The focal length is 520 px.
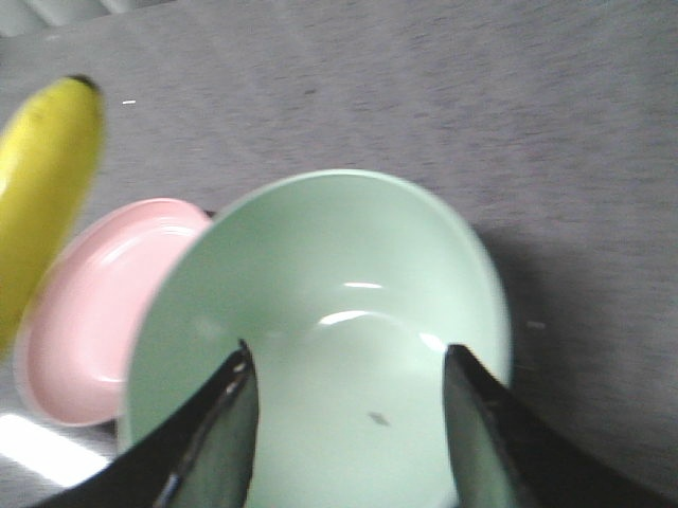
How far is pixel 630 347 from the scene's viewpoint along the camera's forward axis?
0.270 metres

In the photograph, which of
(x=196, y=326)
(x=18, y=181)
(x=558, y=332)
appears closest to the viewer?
(x=18, y=181)

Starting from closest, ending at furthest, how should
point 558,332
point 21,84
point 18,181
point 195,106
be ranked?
point 18,181 < point 558,332 < point 195,106 < point 21,84

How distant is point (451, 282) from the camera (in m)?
0.270

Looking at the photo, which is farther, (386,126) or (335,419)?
(386,126)

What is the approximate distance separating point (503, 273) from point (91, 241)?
1.208 feet

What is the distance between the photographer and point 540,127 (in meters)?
0.370

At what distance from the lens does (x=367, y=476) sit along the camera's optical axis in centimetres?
27.6

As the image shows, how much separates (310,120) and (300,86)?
5.7cm

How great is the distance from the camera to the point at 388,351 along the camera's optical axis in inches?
12.42

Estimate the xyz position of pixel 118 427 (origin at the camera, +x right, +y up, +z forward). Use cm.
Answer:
(-16.3, -13.3, 37.9)

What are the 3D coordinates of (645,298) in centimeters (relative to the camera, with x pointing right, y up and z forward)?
(16.2, -3.0, 28.0)

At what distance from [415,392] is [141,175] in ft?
1.281

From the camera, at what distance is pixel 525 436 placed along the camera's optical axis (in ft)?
0.251

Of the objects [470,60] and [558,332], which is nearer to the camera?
[558,332]

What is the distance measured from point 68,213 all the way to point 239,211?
10.0 centimetres

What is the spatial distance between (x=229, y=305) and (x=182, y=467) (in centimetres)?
25.6

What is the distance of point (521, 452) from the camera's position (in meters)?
0.073

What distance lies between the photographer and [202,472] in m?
0.078

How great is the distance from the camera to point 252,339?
1.077 feet

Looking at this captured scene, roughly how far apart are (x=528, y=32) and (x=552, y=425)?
1.033ft

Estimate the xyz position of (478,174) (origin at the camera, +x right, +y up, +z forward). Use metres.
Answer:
(0.096, 0.049, 0.370)

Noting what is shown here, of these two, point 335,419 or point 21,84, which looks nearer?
point 335,419
